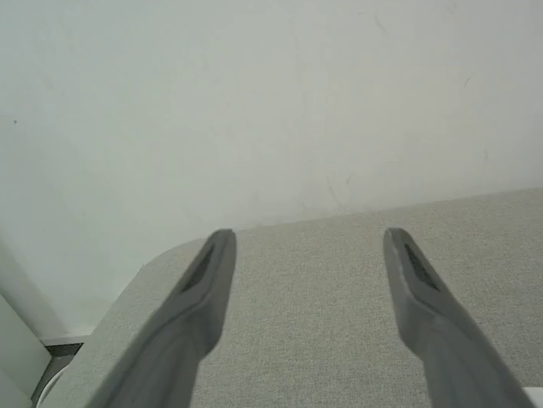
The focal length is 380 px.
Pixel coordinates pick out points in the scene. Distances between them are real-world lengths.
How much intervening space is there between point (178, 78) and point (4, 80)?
310 millimetres

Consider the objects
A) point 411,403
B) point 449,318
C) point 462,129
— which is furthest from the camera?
point 462,129

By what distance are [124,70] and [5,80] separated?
0.220m

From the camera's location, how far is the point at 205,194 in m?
0.728

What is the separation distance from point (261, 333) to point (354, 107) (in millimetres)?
381

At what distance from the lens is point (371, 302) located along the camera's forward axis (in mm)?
347

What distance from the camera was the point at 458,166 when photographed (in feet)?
1.973

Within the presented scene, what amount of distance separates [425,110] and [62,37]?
1.914ft

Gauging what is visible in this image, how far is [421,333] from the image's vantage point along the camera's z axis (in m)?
0.073

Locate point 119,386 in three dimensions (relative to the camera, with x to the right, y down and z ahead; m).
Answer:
(-0.024, 0.029, 0.066)

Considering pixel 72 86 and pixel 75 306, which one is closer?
pixel 72 86

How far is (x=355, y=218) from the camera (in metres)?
0.501

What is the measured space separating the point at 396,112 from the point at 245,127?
0.819ft

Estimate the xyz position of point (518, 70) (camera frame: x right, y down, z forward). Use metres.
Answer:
(0.362, -0.197, 0.505)

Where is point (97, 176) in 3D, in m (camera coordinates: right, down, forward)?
(-0.323, -0.053, 0.752)

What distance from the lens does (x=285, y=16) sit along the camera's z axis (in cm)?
53.7

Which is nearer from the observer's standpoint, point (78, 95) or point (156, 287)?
point (156, 287)

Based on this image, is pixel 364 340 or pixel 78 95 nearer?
pixel 364 340

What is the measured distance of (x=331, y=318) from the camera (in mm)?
347

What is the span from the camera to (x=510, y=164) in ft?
1.907

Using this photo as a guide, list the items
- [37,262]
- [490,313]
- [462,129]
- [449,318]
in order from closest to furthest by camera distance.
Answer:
[449,318] → [490,313] → [462,129] → [37,262]

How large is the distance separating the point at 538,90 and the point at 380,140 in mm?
251

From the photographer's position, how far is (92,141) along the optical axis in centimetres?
71.3
